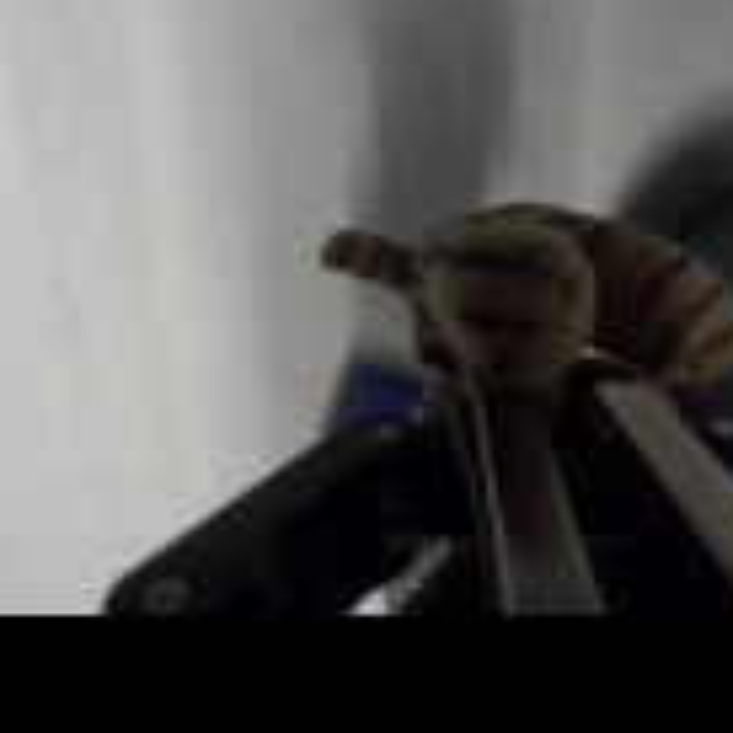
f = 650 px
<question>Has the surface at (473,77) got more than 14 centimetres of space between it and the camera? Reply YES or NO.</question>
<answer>YES</answer>
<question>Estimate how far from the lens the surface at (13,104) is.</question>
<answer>Roughly 26.7 centimetres</answer>
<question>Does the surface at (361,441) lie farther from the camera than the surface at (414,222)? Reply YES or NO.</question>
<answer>NO</answer>
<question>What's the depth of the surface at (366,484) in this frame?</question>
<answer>Roughly 10.7 centimetres</answer>
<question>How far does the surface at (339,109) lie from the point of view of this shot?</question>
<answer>Roughly 26.6 centimetres</answer>
